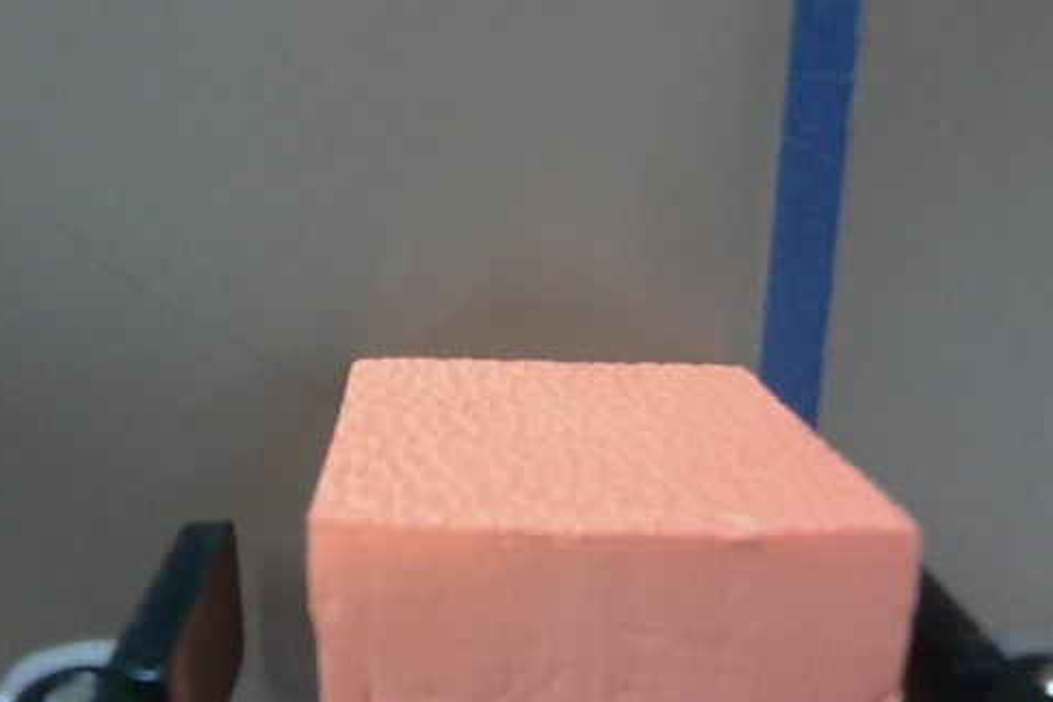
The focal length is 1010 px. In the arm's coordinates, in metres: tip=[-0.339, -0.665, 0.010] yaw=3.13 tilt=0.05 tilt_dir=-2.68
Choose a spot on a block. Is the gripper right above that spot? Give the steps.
Block: pixel (612, 592)
Where the gripper would land: (528, 552)
Offset right in the image ≈ 0.003 m
Offset up in the image ≈ 0.022 m (as if seen from straight overhead; perspective puts the point's pixel below the landing spot)
Image right, in the arm's axes = (cos(yaw), sin(yaw)) = (cos(3.13), sin(3.13)) = (-1.000, 0.012)
Image up, in the arm's axes = (-sin(yaw), cos(yaw)) = (-0.012, -1.000)
Move = offset right * image right + offset up * image up = 0.003 * (-1.000, 0.012) + 0.022 * (-0.012, -1.000) = (-0.003, -0.022) m
New position = tip + move = (-0.339, -0.665) + (-0.003, -0.022) = (-0.342, -0.687) m
Distance to move = sqrt((-0.003)^2 + (-0.022)^2) = 0.022 m
Lined up (within 0.02 m)? 0.022 >= 0.02, so no
